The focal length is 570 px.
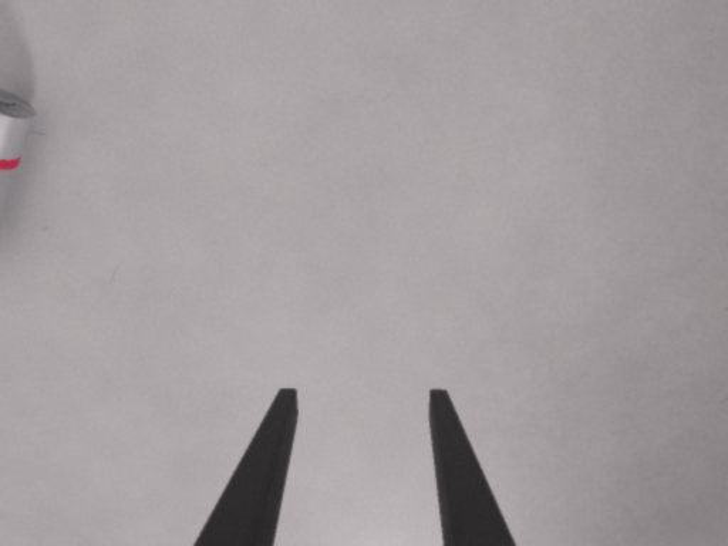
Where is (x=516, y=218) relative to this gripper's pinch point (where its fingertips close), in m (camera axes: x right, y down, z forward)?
(0.039, -0.039, 0.034)

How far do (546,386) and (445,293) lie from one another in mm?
42

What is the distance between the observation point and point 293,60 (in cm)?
13.4

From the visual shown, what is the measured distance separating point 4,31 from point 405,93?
9.5 cm

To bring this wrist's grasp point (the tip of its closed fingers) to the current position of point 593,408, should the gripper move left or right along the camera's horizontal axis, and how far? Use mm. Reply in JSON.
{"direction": "right", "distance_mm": 68}

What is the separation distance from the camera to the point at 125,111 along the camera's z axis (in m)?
0.140

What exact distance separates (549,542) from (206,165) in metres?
0.161

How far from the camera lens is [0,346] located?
17.0 cm

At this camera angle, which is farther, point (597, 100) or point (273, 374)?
point (273, 374)

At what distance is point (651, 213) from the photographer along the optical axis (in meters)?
0.144

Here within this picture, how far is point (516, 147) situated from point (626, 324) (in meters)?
0.059

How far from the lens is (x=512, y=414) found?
0.171m

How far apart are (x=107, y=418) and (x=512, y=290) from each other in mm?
129

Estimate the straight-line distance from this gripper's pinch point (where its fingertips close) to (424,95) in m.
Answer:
0.072

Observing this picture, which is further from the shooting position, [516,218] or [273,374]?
[273,374]

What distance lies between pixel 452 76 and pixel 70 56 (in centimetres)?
9.0

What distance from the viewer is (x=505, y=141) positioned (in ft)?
0.454

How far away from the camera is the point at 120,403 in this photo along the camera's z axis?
17.7cm

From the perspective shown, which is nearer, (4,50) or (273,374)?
(4,50)

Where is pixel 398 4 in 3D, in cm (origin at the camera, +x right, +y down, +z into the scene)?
(0.8, -6.0, 12.8)

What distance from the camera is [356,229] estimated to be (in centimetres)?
15.0

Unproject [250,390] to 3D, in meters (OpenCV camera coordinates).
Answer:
(-0.034, 0.035, 0.172)

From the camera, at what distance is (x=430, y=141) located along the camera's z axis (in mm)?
139

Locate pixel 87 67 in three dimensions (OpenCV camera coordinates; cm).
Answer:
(-6.6, -4.9, 13.7)
